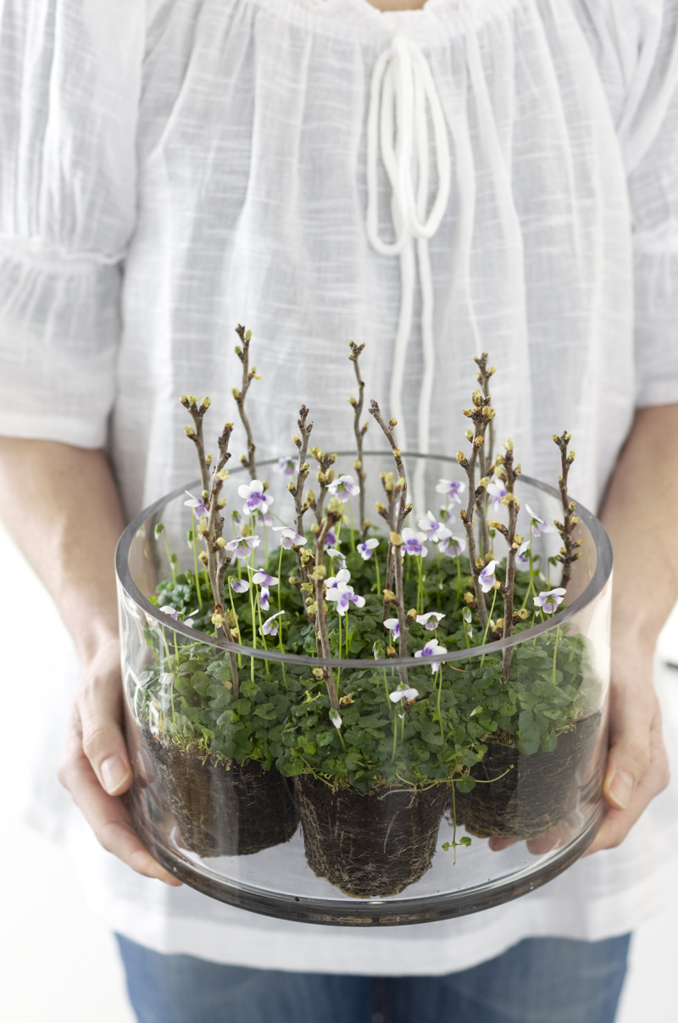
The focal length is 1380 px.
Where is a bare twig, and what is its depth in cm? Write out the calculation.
Pixel: (213, 522)
Edge pixels: (202, 399), (236, 697)
Size in pixels = sqrt((236 - 202)**2 + (697 - 399)**2) = 300 px
Real size ~ 16.6 cm
Distance = focal length * real size / size in pixels = 1380 * 16.6 / 300 = 76.4 cm
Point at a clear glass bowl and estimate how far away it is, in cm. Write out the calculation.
Pixel: (406, 735)
Edge pixels: (128, 722), (607, 747)
Size in pixels = sqrt((607 - 128)**2 + (747 - 722)**2) = 480 px
Real size ~ 27.3 cm
Distance = focal length * real size / size in pixels = 1380 * 27.3 / 480 = 78.5 cm
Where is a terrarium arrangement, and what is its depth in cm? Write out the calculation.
Pixel: (367, 653)
Edge pixels: (126, 642), (604, 662)
Size in pixels = sqrt((604 - 126)**2 + (662 - 642)**2) = 478 px
Real size ~ 27.3 cm
Distance = focal length * real size / size in pixels = 1380 * 27.3 / 478 = 78.8 cm
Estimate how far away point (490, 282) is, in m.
1.040
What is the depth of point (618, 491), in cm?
114.1
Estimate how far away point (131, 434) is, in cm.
112.8
